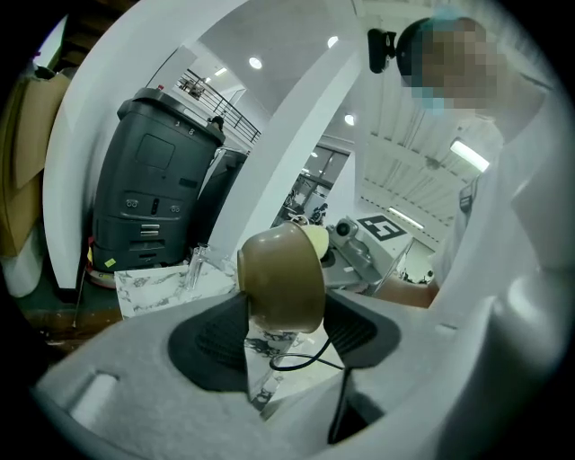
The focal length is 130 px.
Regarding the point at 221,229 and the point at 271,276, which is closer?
the point at 271,276

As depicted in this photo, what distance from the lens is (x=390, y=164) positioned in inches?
91.81

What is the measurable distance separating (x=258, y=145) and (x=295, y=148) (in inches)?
8.67

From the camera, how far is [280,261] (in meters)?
0.09

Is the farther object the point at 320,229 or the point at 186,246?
the point at 186,246

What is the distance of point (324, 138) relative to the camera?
17.231 feet

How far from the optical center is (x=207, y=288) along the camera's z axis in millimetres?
424

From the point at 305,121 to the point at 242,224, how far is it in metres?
0.62

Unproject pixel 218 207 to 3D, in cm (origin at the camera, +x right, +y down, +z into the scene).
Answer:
(-54.1, -16.3, 98.5)

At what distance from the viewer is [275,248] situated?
0.09m

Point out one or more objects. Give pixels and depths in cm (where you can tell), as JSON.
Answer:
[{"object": "cloth", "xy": [314, 237]}, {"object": "dark bin", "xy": [157, 184]}, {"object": "bowl", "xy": [279, 279], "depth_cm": 8.3}]

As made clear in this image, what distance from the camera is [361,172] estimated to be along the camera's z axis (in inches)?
123.53

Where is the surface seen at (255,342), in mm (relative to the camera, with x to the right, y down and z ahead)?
(-128, 452, 431)

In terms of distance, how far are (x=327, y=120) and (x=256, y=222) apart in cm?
76.4

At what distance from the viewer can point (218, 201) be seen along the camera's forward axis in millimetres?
991

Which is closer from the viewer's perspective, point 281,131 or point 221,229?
point 281,131

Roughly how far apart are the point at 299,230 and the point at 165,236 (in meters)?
0.90

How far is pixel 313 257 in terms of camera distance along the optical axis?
0.09 m
